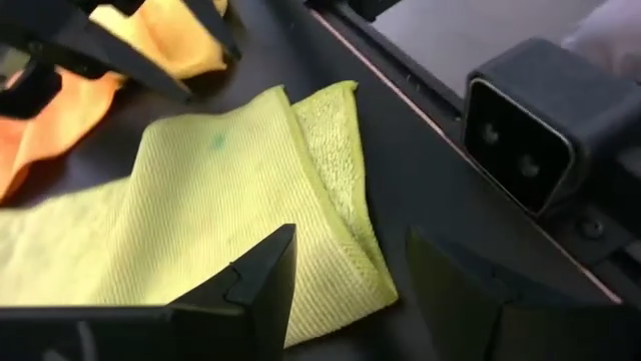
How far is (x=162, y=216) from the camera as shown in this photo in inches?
7.42

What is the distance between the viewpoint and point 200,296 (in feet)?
0.199

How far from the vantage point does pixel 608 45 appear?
453mm

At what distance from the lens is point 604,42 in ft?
1.495

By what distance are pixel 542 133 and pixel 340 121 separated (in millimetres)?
105

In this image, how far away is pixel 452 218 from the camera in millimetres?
133

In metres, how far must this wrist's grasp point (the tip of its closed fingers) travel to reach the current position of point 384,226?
0.037

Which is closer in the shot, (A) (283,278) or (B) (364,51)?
(A) (283,278)

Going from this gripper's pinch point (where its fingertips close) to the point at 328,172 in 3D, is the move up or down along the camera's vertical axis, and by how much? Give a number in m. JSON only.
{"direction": "up", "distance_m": 0.025}

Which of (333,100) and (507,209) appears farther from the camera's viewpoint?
(333,100)

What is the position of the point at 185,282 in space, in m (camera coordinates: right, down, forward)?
(-0.068, 0.049, 0.160)

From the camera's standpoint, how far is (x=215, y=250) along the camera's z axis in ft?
0.541

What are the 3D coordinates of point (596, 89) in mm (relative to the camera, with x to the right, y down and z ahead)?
(73, -25, 85)

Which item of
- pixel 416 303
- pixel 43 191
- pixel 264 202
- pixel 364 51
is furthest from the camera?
pixel 43 191

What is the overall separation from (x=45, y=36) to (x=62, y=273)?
0.138 meters

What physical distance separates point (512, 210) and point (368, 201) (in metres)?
0.059

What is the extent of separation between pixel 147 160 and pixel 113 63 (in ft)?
0.232

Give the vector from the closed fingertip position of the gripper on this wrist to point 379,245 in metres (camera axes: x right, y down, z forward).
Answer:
(0.014, 0.007, 0.029)

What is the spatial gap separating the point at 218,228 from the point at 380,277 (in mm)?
90

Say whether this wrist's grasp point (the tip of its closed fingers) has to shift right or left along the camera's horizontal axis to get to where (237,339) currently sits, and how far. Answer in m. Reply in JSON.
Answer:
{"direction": "left", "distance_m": 0.024}

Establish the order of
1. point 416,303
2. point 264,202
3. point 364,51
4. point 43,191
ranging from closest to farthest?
point 416,303 < point 264,202 < point 364,51 < point 43,191

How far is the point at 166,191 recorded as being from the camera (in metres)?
0.196

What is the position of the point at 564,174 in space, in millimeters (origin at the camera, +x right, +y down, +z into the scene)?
(67, -2, 90)

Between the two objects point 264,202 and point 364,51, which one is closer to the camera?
point 264,202

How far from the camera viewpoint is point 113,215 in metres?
0.205

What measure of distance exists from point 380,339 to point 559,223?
7.8 centimetres

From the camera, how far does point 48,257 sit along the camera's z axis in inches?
8.18
